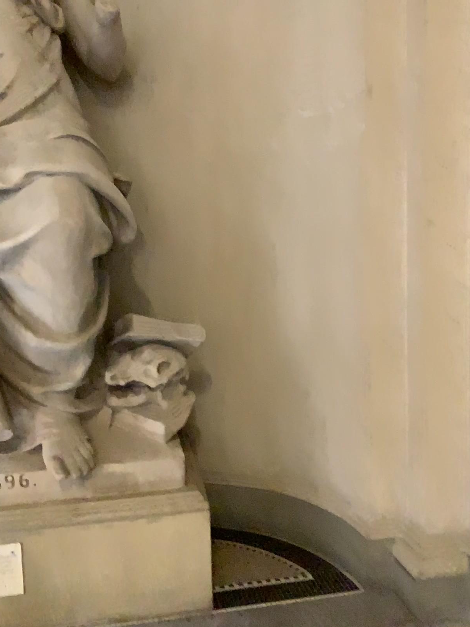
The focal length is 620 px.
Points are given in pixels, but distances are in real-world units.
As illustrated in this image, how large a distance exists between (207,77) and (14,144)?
1.26m

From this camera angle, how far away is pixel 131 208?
3.41 metres

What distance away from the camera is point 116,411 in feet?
9.06

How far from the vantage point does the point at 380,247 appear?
2.70 m

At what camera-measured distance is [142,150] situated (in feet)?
11.2

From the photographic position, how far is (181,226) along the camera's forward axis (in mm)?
3400

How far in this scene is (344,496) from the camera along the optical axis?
2.91 metres

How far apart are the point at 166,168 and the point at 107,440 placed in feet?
4.97

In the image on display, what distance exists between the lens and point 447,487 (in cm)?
263

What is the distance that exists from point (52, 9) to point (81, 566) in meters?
2.42

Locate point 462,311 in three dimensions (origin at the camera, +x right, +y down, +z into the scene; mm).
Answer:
(907, -8, 2472)

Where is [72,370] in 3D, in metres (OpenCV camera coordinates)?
(-0.66, 0.23, 2.56)

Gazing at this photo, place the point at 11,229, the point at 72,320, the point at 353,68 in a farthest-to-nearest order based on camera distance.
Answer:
the point at 353,68 > the point at 72,320 > the point at 11,229

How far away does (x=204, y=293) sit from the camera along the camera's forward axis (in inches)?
134

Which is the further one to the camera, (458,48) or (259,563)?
(259,563)

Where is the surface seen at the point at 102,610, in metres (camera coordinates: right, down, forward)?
(-0.53, 1.19, 2.55)

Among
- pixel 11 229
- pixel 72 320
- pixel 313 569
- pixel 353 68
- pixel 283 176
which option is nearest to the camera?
pixel 11 229

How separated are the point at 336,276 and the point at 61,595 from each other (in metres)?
1.77

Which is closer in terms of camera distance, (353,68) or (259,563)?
(353,68)

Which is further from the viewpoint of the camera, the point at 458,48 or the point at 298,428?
the point at 298,428

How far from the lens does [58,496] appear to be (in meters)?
2.53

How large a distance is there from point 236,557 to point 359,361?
1.17m

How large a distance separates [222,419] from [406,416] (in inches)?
43.2
